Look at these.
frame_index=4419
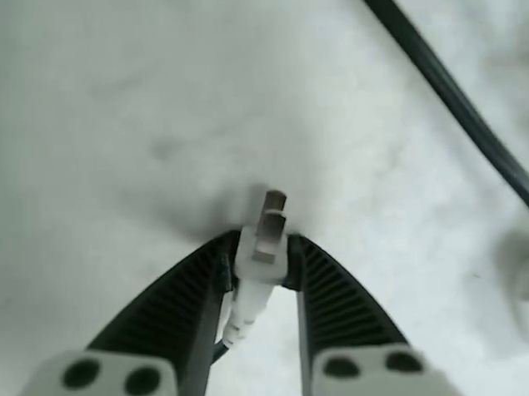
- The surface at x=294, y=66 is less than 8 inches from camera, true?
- yes
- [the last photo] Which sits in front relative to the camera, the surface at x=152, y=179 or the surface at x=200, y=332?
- the surface at x=200, y=332
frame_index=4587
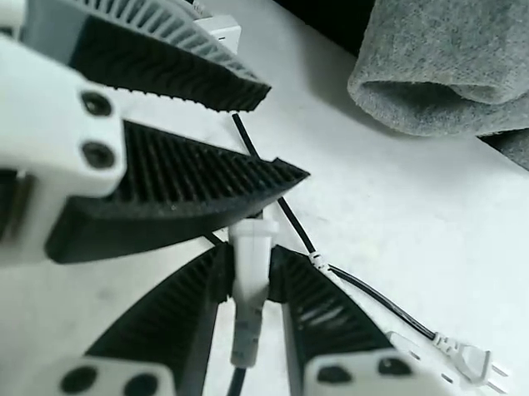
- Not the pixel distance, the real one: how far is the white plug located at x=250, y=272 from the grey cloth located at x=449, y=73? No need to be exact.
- around 9 inches
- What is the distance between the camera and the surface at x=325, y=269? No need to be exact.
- around 10 inches
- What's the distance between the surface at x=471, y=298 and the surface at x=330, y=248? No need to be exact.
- around 5 inches
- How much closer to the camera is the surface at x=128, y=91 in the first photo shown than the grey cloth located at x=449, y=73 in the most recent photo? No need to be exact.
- 6 inches
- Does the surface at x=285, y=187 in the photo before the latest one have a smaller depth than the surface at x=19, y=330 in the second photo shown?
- yes
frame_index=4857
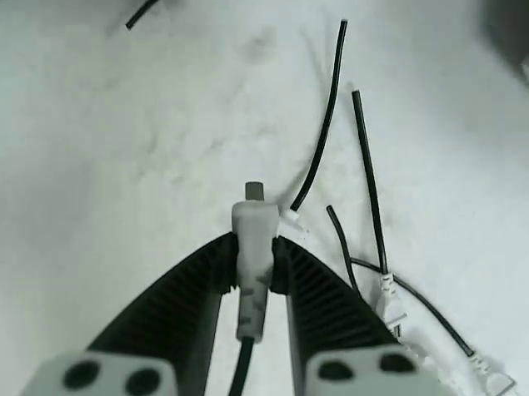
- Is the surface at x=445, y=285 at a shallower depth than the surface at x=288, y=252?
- no
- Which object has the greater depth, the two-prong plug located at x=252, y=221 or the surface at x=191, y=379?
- the two-prong plug located at x=252, y=221
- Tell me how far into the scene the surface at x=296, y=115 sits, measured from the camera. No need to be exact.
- around 11 inches
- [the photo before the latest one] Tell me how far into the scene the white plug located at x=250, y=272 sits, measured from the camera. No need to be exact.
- around 5 inches
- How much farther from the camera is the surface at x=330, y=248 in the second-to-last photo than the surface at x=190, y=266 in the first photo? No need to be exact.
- 6 inches
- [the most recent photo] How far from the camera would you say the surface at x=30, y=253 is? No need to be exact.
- around 10 inches
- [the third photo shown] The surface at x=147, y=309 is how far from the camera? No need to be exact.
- around 4 inches
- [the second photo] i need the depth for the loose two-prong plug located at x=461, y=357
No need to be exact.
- around 10 inches
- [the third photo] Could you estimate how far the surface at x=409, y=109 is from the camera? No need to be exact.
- around 11 inches
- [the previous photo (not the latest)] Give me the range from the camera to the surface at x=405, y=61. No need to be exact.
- around 11 inches
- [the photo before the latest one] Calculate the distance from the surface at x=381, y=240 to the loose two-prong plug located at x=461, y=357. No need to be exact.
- around 4 inches
